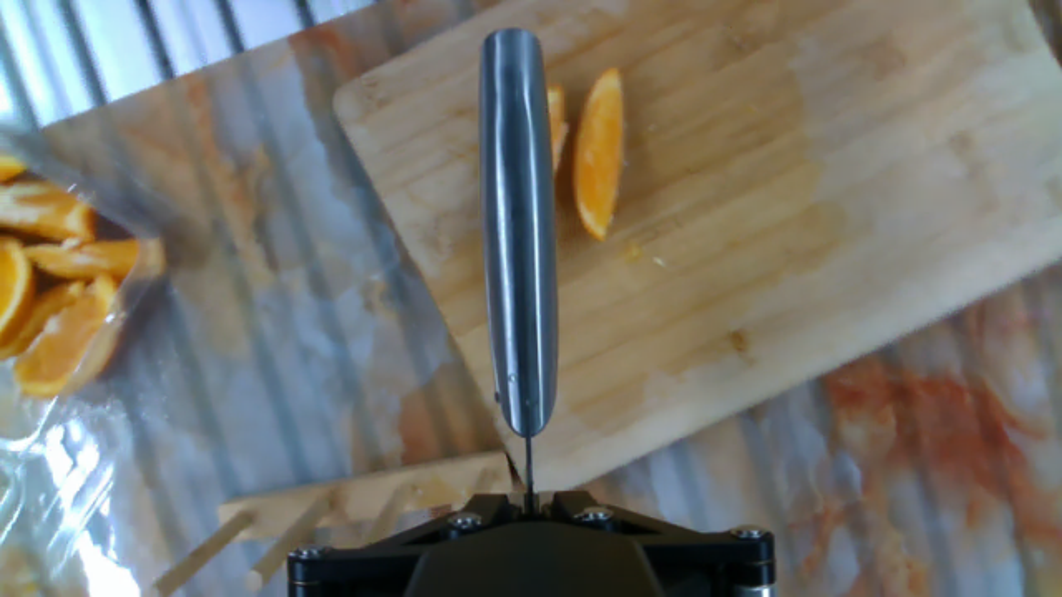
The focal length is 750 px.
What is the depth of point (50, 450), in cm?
41.7
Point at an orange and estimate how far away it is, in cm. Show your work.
Position in the image: (599, 140)
Opposite edges: (599, 78), (599, 239)
Apparent size = 239 - 78 = 161 px
Physical size ~ 7.8 cm
Depth = focal length * physical size / apparent size = 750 * 7.8 / 161 = 36.3 cm
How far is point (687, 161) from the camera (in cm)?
37.8
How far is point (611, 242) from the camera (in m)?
0.38
